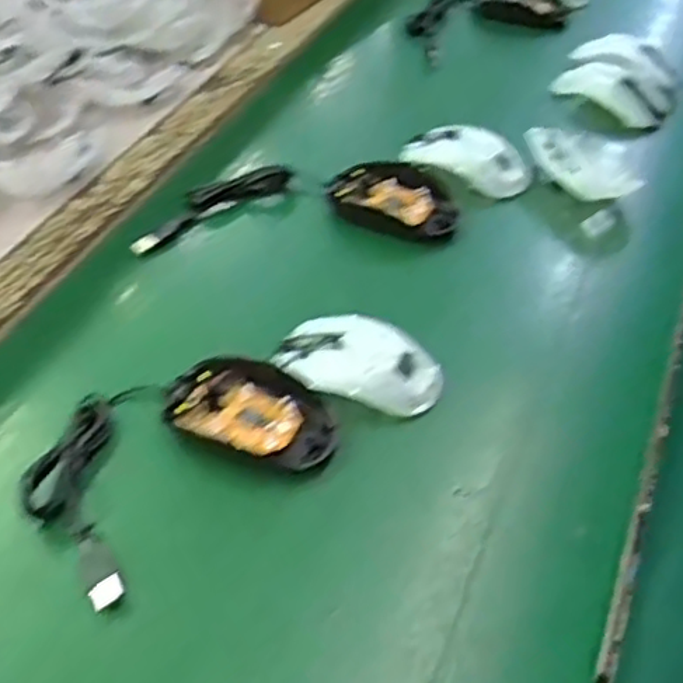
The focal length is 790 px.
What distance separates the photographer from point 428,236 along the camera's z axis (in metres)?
0.599

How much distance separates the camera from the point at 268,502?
43.7cm

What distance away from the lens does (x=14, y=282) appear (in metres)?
0.558

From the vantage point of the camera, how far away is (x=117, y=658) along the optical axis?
395 mm

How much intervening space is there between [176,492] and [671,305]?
0.361m

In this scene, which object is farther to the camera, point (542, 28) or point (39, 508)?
point (542, 28)

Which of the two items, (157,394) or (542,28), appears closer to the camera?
(157,394)

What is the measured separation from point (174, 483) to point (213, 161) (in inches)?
12.17

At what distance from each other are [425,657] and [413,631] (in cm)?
1.4

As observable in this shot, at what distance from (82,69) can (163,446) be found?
0.397 meters

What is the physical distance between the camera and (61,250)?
1.895 ft

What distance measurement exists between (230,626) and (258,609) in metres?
0.016

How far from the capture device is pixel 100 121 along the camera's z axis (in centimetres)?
70.0

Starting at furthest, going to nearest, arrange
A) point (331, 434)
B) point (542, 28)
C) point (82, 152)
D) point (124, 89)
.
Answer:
1. point (542, 28)
2. point (124, 89)
3. point (82, 152)
4. point (331, 434)

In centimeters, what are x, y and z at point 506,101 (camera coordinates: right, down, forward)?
(19.3, -27.9, 92.9)

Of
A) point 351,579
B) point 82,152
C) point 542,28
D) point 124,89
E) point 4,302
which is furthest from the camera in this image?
point 542,28

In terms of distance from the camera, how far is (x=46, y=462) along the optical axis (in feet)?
1.406

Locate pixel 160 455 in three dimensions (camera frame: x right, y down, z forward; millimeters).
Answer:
(-104, 66, 456)

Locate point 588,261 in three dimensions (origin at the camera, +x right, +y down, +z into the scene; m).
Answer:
(0.183, -0.059, 0.585)

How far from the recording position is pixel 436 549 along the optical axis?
1.369 feet

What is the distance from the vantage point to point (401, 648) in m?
0.388

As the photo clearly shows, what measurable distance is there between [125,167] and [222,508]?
0.339 meters
